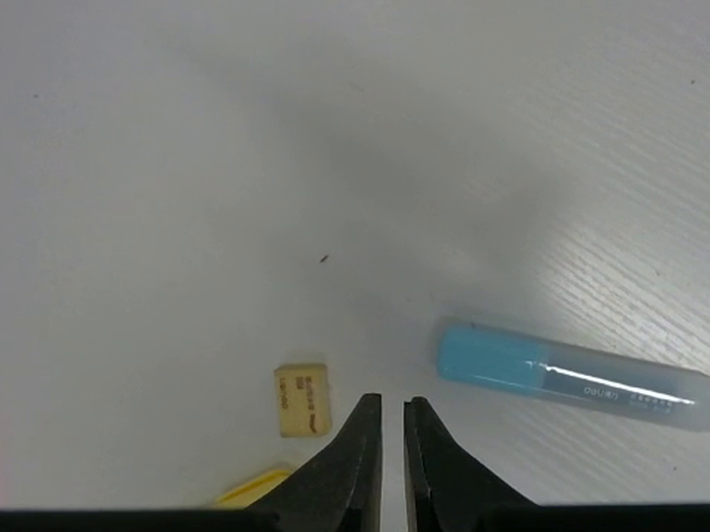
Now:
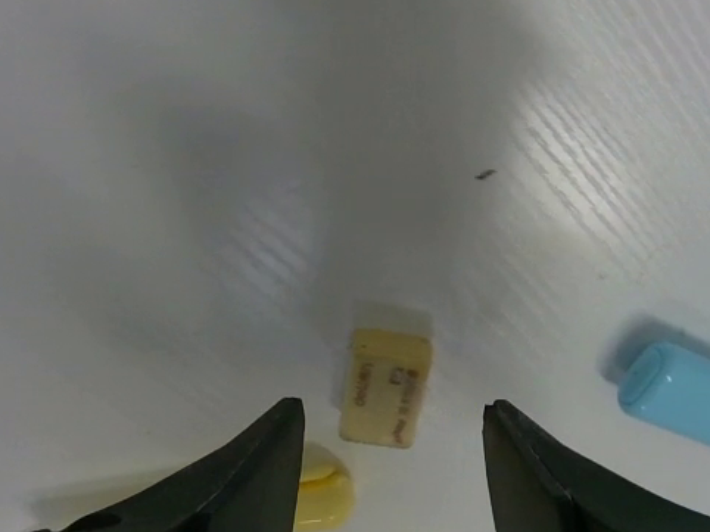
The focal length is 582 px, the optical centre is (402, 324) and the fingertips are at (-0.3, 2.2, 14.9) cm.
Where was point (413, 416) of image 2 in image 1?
[319, 411]
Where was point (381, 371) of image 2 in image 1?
[291, 381]
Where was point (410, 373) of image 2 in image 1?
[307, 379]
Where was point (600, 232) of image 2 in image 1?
[401, 275]
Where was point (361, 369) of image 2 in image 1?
[280, 382]
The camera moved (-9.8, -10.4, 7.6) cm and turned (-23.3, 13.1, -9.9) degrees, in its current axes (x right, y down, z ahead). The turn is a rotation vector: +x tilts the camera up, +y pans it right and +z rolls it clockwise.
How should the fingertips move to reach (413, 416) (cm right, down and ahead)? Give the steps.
Same point in image 1: (319, 411)
Lens distortion: small
Corrected for the turn = (319, 411) rotated by (23.3, -13.1, 9.9) degrees = (177, 138)
Shift in y = 138 - 416 = -278 px
Pixels from centre = 138 - 324 = -186 px
Depth = (focal length * move down - pixels from centre * move ahead) / shift = (582 * (-10.4) - (-186) * 7.6) / (-278) = (-6052.8 - (-1413.6)) / (-278) = -4639.2 / (-278) = 16.7 cm
Right of the camera = (x - centre x) * depth / focal length = (413 - 402) * 16.7 / 582 = 0.3 cm
Down from the camera = (y - centre y) * depth / focal length = (416 - 324) * 16.7 / 582 = 2.6 cm
From the fingertips = (right, down, depth) - fingertips = (0.3, 2.6, 16.7) - (-0.3, 2.2, 14.9) = (0.6, 0.4, 1.8) cm
If I closed now, would that point be between the fingertips? maybe
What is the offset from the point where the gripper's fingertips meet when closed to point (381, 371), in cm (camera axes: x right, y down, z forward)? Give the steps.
Same point in image 1: (291, 381)
Lens distortion: small
Corrected for the turn = (291, 381) rotated by (23.3, -13.1, 9.9) degrees = (145, 97)
Shift in y = 97 - 371 = -274 px
Pixels from centre = 97 - 324 = -227 px
Depth = (focal length * move down - pixels from centre * move ahead) / shift = (582 * (-10.4) - (-227) * 7.6) / (-274) = (-6052.8 - (-1725.2)) / (-274) = -4327.6 / (-274) = 15.8 cm
Right of the camera = (x - centre x) * depth / focal length = (381 - 402) * 15.8 / 582 = -0.6 cm
Down from the camera = (y - centre y) * depth / focal length = (371 - 324) * 15.8 / 582 = 1.3 cm
From the fingertips = (right, down, depth) - fingertips = (-0.6, 1.3, 15.8) - (-0.3, 2.2, 14.9) = (-0.3, -0.9, 0.9) cm
If I closed now, would that point be between the fingertips? maybe
